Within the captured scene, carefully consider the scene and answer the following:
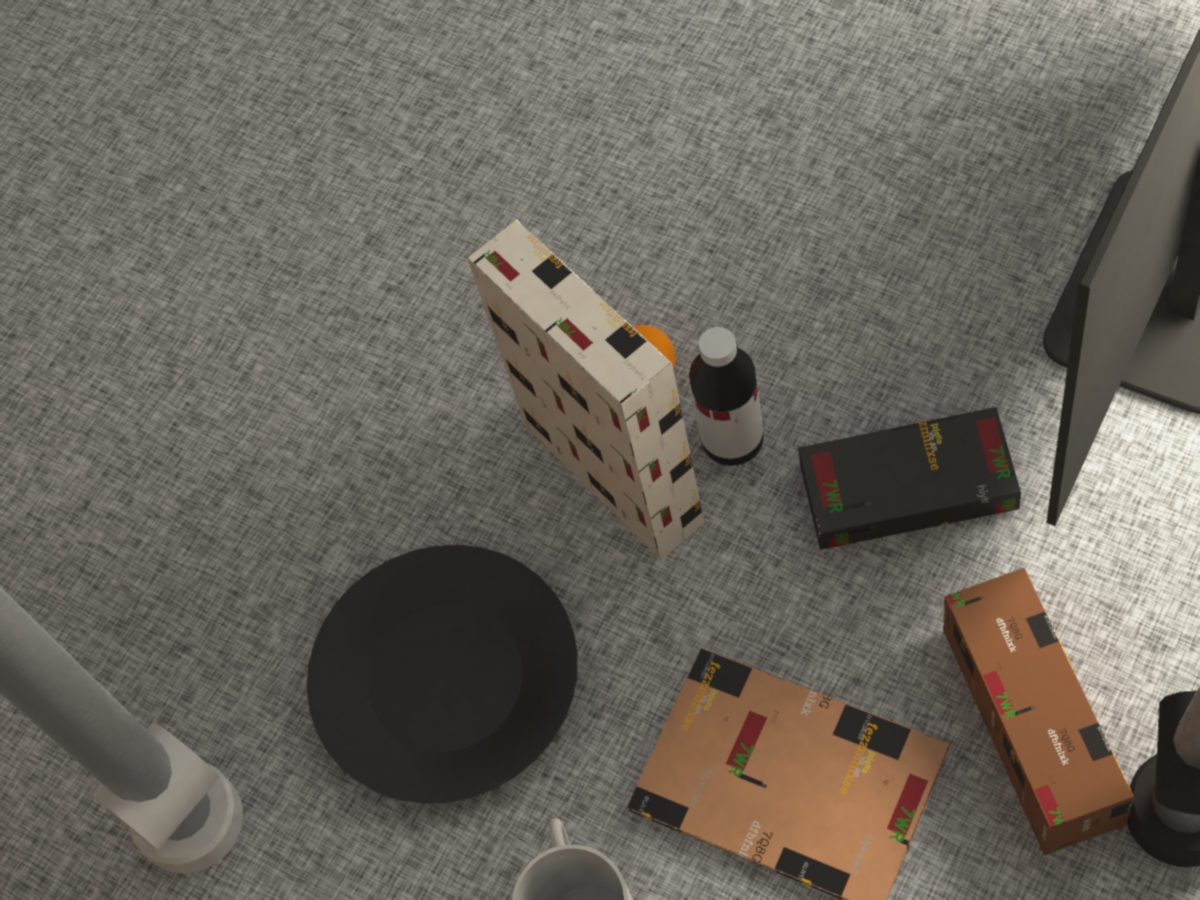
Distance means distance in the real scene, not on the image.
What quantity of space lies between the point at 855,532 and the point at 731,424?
0.460 ft

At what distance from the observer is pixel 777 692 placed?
68.86 inches

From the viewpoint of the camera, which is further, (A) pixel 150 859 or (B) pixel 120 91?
(B) pixel 120 91

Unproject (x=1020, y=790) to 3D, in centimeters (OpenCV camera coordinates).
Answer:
(33.4, 27.0, 167.0)

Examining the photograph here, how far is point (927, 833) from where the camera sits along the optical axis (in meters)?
1.690

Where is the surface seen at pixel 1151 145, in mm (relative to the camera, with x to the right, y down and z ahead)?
(372, -205, 1417)

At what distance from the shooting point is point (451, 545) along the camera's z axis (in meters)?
1.841

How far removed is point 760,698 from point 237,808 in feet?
1.462

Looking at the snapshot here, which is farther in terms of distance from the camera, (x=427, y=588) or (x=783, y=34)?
(x=783, y=34)

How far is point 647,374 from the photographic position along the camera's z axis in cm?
158.6

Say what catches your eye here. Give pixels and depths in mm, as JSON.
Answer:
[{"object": "plate", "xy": [442, 674], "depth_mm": 1803}, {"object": "book", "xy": [789, 779], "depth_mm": 1714}]

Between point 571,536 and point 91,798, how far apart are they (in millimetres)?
469

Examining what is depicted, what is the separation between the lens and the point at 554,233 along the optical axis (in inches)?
78.71

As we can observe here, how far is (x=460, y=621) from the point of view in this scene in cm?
182.4

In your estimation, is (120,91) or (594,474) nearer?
(594,474)

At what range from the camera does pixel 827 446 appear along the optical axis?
5.972ft

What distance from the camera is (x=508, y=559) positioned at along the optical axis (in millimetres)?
1827

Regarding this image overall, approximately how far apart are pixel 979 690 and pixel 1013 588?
3.41 inches
